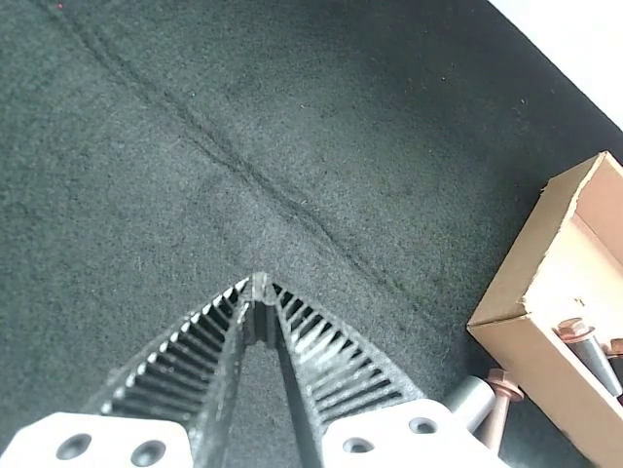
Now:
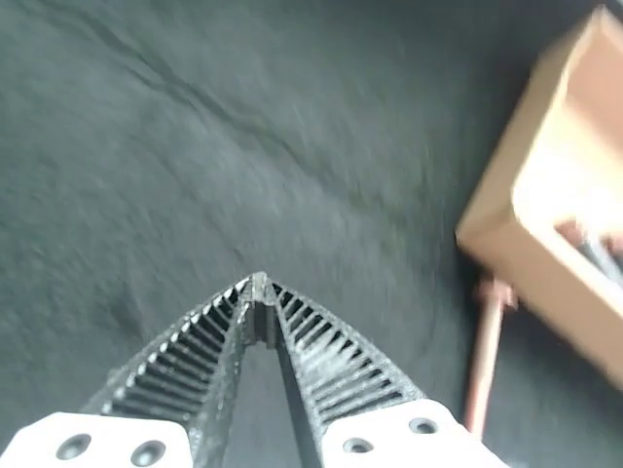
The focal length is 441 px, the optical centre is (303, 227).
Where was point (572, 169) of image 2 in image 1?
[578, 280]
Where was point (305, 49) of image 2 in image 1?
[347, 144]
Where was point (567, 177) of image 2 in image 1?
[572, 288]
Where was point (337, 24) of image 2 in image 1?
[376, 127]
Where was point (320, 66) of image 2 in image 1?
[359, 161]
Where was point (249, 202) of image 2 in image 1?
[286, 272]
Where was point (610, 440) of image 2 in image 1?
out of view
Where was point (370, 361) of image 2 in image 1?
on the gripper
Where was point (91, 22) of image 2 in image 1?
[173, 101]
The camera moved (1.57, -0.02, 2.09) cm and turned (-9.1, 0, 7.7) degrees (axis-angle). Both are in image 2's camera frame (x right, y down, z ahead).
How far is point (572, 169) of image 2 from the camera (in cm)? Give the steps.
In image 1: (578, 280)
Lens distortion: small
Corrected for the turn = (578, 280) rotated by (9.1, 0, -7.7) degrees = (578, 173)
Shift in x = 578 − 572 = 6 px, too small to triangulate
Depth ≈ 25.0 cm
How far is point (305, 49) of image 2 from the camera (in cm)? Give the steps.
In image 1: (347, 144)
Lens distortion: small
Corrected for the turn = (347, 144) rotated by (9.1, 0, -7.7) degrees = (332, 63)
Shift in x = 332 − 305 = 27 px
Pixels from centre = 332 − 303 = 29 px
Depth = (focal length × move right − pixels from centre × move ahead) / shift = (441 × 1.57 − 29 × 2.09) / 27 = (692.37 − 60.61) / 27 = 631.76 / 27 = 23.4 cm
